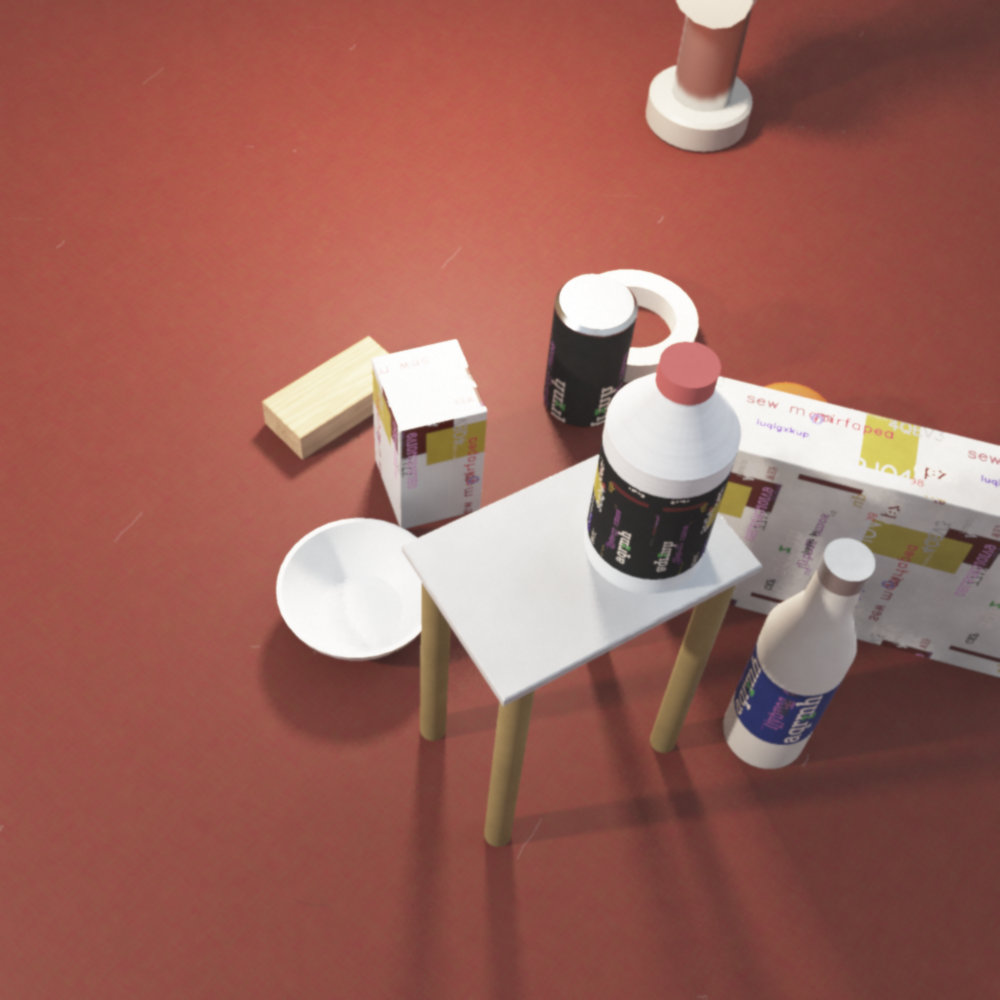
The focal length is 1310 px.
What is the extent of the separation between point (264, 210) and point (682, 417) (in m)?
0.721

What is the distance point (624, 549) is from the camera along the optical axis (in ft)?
2.331

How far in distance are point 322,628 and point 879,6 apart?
3.301 ft

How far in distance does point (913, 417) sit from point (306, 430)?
0.522 metres

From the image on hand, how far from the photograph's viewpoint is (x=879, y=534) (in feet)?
2.949

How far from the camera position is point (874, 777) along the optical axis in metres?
0.940

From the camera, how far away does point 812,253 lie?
125.1 centimetres

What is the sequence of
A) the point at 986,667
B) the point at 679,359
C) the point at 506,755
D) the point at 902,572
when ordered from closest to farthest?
the point at 679,359, the point at 506,755, the point at 902,572, the point at 986,667

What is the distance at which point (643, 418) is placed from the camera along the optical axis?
0.649 meters

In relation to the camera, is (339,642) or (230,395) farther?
(230,395)

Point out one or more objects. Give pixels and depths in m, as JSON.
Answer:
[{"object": "block", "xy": [325, 400], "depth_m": 1.077}, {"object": "bottle", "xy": [799, 661], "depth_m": 0.823}]

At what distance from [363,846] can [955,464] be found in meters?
0.474

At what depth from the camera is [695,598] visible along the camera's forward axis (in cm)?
73.9

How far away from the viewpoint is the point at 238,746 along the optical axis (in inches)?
36.54

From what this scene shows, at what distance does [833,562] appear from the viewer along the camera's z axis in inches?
30.21

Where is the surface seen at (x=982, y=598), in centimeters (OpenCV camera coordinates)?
(34.0, 6.9, 92.3)

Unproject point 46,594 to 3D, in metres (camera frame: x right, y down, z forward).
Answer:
(-0.343, 0.072, 0.991)

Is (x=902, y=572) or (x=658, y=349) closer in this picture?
(x=902, y=572)
